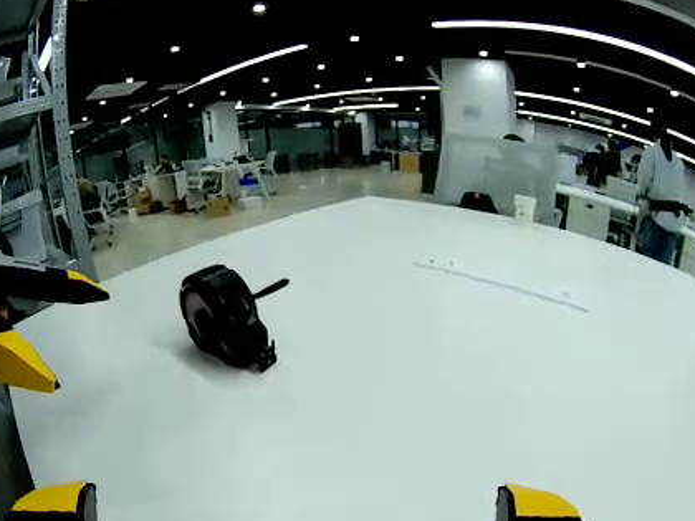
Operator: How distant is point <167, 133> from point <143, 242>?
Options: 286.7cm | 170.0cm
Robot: 286.7cm
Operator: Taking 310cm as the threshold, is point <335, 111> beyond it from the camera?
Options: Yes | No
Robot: Yes
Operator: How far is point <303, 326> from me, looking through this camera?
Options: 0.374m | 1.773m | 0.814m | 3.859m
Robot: 0.374m
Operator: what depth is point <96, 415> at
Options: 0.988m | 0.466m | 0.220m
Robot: 0.220m
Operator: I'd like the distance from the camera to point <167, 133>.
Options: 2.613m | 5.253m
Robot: 5.253m
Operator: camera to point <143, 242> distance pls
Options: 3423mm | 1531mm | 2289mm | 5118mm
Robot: 3423mm
